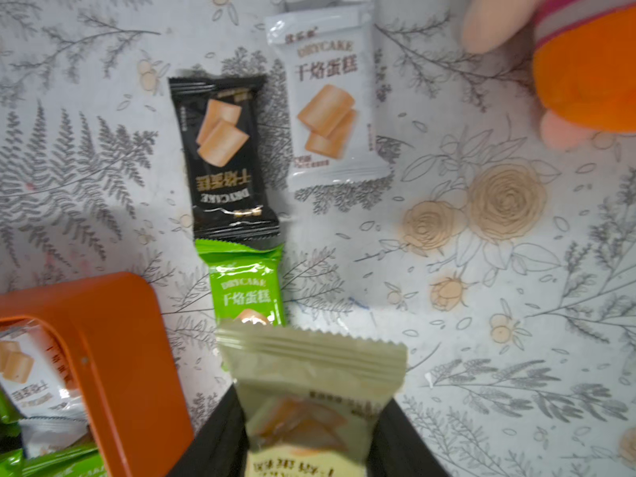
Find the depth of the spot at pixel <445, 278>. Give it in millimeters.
157 mm
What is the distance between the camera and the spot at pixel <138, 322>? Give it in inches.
6.3 in
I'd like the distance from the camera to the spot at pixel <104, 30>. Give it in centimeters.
15.0 cm
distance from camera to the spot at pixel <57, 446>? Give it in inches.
7.1 in
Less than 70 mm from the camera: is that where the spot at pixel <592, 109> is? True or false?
False
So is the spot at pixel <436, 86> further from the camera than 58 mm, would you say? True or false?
True
